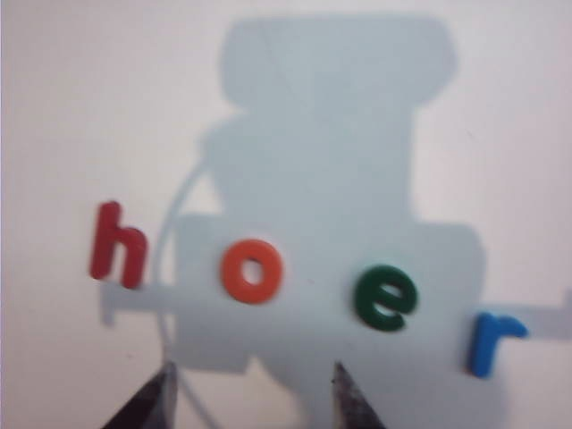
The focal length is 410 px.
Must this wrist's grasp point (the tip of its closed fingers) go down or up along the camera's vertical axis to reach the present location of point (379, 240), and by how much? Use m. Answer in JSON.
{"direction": "up", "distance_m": 0.027}

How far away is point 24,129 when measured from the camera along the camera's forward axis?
0.539 feet

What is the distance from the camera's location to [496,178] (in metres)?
0.145

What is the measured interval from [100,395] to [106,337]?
2.7cm

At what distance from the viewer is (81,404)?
0.178 metres

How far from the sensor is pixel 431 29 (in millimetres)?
141

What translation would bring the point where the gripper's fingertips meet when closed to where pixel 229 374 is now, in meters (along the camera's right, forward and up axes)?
(-0.016, 0.071, -0.029)

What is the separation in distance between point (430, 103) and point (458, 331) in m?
0.085

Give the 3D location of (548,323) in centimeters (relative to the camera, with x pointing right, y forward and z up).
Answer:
(9.4, 14.9, -4.0)

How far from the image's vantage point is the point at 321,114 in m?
0.150

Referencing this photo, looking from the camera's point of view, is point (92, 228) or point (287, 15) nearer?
point (287, 15)

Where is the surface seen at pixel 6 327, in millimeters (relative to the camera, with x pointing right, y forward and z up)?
(-124, 178, -50)

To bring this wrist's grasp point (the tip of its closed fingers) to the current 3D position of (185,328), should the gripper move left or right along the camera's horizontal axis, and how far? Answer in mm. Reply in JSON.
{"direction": "left", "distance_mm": 34}

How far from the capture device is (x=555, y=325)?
0.488ft

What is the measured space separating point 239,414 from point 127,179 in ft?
0.348

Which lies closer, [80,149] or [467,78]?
[467,78]

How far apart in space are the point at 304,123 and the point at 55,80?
99mm

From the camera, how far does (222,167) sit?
157mm

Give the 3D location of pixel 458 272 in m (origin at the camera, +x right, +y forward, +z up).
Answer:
(0.062, 0.151, -0.022)

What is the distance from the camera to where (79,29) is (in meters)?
0.156

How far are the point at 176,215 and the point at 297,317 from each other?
0.063 metres

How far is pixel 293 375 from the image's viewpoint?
0.163 meters

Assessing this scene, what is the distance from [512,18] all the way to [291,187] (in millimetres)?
95

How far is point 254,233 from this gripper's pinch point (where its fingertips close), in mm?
69
